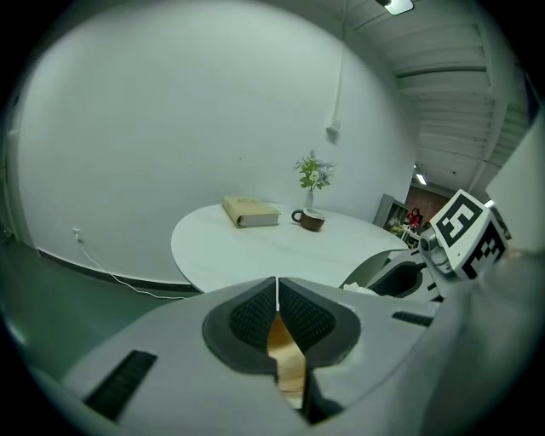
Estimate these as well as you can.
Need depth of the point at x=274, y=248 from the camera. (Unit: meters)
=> 0.329
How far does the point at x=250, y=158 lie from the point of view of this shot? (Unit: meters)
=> 0.639
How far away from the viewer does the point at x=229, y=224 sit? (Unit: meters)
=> 0.399
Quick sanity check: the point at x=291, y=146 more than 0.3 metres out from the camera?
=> Yep
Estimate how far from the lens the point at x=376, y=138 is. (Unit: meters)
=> 0.918
